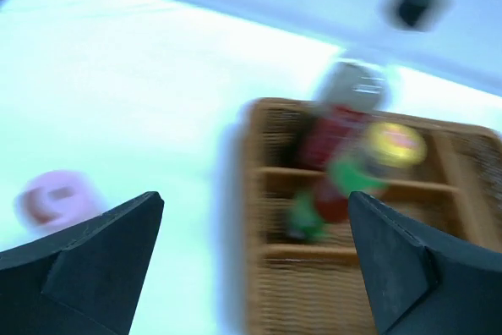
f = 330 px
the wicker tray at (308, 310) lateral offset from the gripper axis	Right 51 mm.
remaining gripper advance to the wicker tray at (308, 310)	17 mm.
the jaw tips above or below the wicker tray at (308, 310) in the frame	Above.
